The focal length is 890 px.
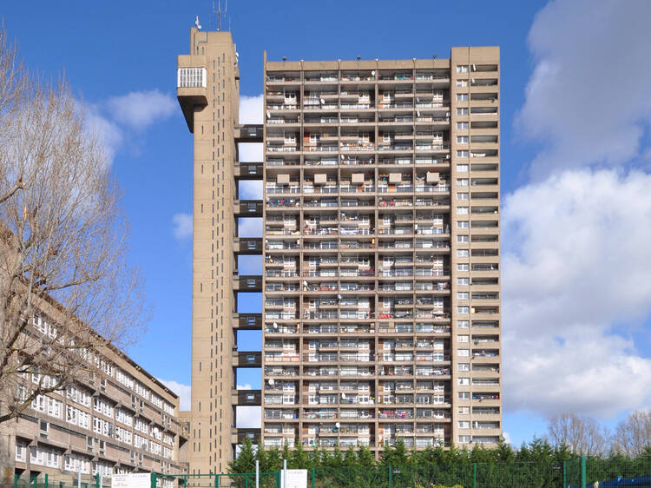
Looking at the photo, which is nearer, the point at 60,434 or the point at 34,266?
the point at 34,266

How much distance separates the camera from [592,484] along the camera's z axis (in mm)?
42562

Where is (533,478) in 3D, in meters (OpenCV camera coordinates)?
(12.08, 13.60, 52.00)

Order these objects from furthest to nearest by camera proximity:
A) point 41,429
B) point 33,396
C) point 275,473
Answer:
1. point 41,429
2. point 275,473
3. point 33,396

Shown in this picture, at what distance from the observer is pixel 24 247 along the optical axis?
3319cm

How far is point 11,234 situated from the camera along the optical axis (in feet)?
110

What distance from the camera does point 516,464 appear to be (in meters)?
54.8

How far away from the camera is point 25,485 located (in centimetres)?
4828

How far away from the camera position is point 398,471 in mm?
54375

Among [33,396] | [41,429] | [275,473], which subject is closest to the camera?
[33,396]

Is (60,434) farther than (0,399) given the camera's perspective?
Yes

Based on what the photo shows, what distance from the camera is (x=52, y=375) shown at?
33750 millimetres

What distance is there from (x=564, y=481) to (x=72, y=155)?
28482 millimetres

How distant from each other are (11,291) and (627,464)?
90.7 ft

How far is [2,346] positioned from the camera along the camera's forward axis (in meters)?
32.6

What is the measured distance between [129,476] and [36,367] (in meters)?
11.5

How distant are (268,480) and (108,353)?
21781mm

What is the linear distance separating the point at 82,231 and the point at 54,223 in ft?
4.27

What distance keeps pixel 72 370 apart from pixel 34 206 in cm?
646

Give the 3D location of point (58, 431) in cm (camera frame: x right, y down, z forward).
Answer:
(-2226, 1560, 7462)

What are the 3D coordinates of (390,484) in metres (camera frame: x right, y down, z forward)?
(3.78, 14.04, 52.34)

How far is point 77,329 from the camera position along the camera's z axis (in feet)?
112

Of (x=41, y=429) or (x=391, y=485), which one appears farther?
(x=41, y=429)
